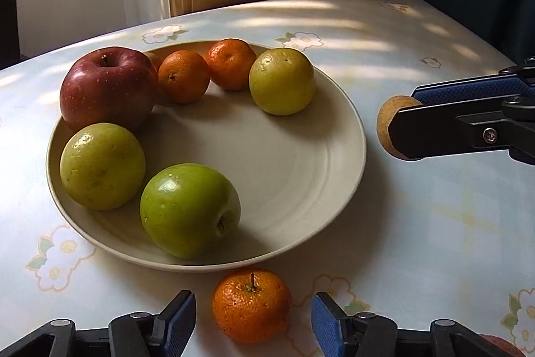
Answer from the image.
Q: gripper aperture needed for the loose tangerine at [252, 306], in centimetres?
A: Roughly 3.5 centimetres.
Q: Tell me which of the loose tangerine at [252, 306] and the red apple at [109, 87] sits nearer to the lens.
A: The loose tangerine, it seems.
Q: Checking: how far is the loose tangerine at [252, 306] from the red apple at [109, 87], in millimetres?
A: ~140 millimetres
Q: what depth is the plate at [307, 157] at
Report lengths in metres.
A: I'd say 0.229 metres.
